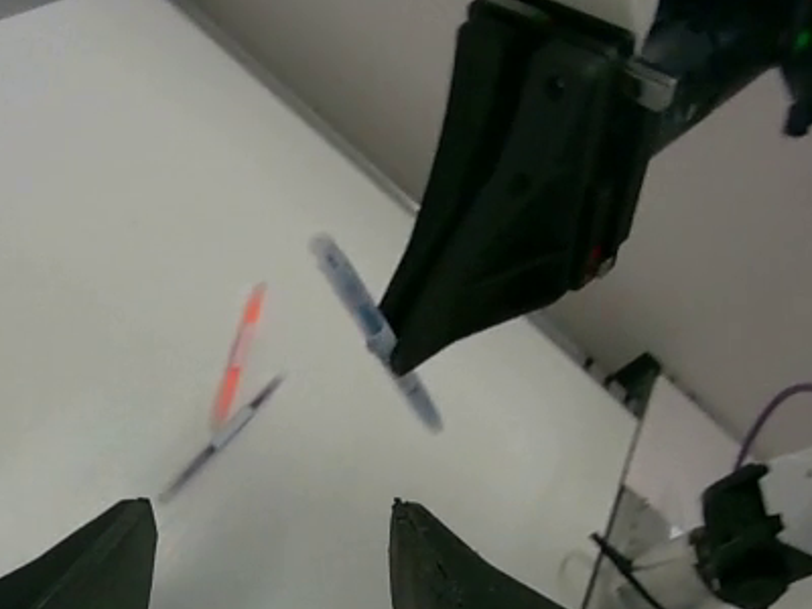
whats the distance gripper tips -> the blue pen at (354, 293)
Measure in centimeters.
roughly 15.0 cm
